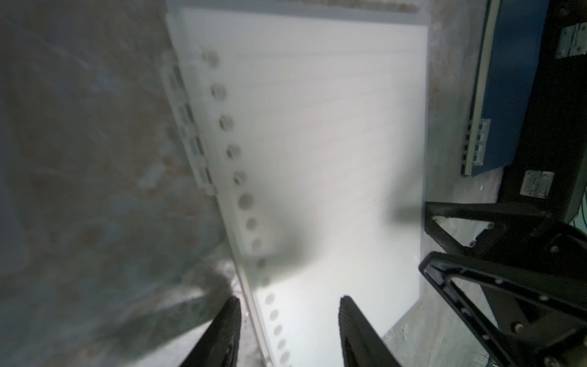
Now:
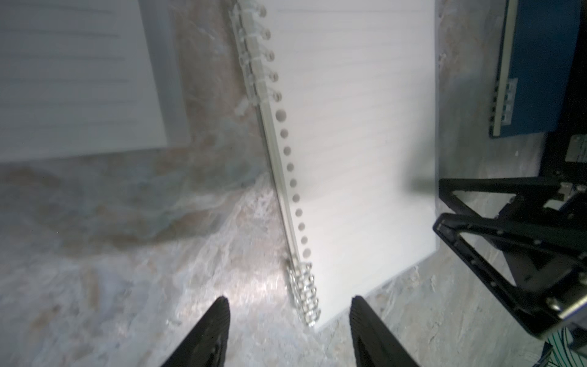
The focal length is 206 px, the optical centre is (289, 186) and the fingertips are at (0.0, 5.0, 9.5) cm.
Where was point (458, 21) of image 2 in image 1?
[440, 55]
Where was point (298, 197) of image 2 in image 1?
[268, 280]
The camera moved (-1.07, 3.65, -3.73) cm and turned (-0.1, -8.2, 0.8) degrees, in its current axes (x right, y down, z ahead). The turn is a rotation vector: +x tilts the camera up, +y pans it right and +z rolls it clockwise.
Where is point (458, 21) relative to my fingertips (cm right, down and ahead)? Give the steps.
Same point in image 1: (440, 55)
Lens distortion: small
With the camera's turn undone = (440, 55) rotated by (0.1, 8.2, -0.8) degrees = (489, 35)
Parallax in x = 489 - 458 = 31 px
Pixels from centre = 489 - 289 = 200 px
Depth = (focal length * move right - pixels from centre * move ahead) / parallax = (206 * (-1.07) - 200 * (-3.73)) / 31 = (-220.42 - (-746)) / 31 = 525.58 / 31 = 17.0 cm
Right of the camera ≈ 14.0 cm
Down from the camera ≈ -12.8 cm
Offset = (right, down, depth) - fingertips = (14.0, -12.8, 17.0) - (0.0, 5.0, 9.5) = (14.0, -17.8, 7.5) cm
Is that point where the fingertips would close? no
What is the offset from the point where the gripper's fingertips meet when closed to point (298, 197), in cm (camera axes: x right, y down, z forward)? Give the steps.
Same point in image 1: (268, 280)
Lens distortion: small
With the camera's turn undone = (268, 280) rotated by (0.1, 8.2, -0.8) degrees = (299, 279)
Parallax in y = 279 - 197 = 82 px
Pixels from centre = 279 - 186 = 93 px
Depth = (focal length * move down - pixels from centre * move ahead) / parallax = (206 * 3.65 - 93 * (-3.73)) / 82 = (751.9 - (-346.89)) / 82 = 1098.79 / 82 = 13.4 cm
Right of the camera = (x - centre x) * depth / focal length = (298 - 289) * 13.4 / 206 = 0.6 cm
Down from the camera = (y - centre y) * depth / focal length = (197 - 186) * 13.4 / 206 = 0.7 cm
Offset = (right, down, depth) - fingertips = (0.6, 0.7, 13.4) - (0.0, 5.0, 9.5) = (0.6, -4.3, 3.9) cm
Is that point where the fingertips would close? no
